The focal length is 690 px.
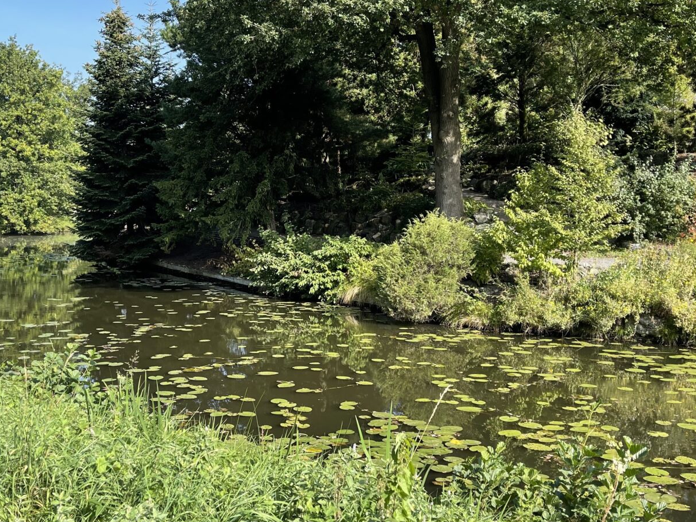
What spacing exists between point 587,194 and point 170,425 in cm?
942

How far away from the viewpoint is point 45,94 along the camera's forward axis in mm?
43719

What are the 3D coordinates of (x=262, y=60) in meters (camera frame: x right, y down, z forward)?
(-2.26, -5.25, 17.72)

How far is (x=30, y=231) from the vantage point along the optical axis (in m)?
43.5

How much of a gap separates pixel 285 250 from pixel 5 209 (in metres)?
32.8

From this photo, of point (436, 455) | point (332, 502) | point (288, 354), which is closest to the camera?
point (332, 502)

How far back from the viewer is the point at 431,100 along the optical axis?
16548mm

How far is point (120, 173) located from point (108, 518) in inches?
804

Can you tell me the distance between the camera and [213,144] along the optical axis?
1930 cm

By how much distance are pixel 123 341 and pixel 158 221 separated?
1320 centimetres

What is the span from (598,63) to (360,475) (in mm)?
16693

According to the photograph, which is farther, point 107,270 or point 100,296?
point 107,270

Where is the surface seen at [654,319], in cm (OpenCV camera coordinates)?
(488, 93, 1126)

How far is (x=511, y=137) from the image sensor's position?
20980mm

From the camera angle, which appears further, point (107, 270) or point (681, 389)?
point (107, 270)

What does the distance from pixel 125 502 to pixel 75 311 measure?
37.9 ft

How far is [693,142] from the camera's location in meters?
17.6

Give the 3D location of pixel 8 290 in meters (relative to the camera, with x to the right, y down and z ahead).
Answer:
(-8.69, 0.76, 17.13)

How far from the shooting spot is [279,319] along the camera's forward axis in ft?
42.5

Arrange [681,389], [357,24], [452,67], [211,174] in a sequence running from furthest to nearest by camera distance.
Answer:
[211,174] > [452,67] > [357,24] > [681,389]

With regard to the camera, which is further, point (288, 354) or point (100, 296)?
point (100, 296)

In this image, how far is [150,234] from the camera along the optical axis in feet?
73.9

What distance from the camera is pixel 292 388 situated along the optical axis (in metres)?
7.95
